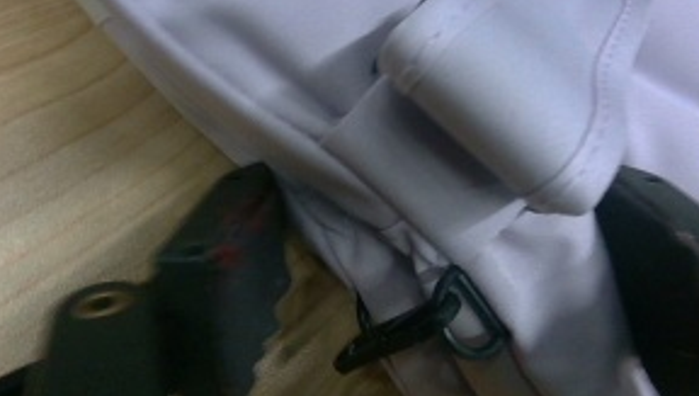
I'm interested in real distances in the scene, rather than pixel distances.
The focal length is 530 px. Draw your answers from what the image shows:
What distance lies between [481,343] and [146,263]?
0.205 ft

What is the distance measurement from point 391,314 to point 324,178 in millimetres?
25

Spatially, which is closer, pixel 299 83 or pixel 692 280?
pixel 692 280

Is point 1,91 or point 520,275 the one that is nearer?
point 520,275

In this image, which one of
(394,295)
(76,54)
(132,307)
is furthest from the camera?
(76,54)

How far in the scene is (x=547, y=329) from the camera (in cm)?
7.9

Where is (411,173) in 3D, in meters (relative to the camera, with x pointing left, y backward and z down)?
(-0.009, -0.078, -0.004)

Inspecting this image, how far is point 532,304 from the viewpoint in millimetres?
80

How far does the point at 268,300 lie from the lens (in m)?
0.083

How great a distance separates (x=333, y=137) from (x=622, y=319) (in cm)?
5.4

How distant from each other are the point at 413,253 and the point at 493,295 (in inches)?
0.55

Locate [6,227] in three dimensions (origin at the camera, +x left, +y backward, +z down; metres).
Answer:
(0.060, -0.097, 0.005)

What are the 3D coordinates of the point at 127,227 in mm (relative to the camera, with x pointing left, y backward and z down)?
(42, -103, 5)

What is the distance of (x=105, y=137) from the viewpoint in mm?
107

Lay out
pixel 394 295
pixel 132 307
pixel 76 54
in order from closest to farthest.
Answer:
pixel 132 307
pixel 394 295
pixel 76 54

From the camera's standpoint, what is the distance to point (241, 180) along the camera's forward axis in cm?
8.9

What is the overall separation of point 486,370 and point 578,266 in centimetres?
2.2

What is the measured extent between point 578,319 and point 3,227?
0.099 meters

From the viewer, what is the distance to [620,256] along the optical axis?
0.082 metres

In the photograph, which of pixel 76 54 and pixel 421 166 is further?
pixel 76 54

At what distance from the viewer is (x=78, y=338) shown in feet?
0.206

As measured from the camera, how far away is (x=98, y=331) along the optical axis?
0.209ft

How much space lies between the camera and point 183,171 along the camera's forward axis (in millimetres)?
108
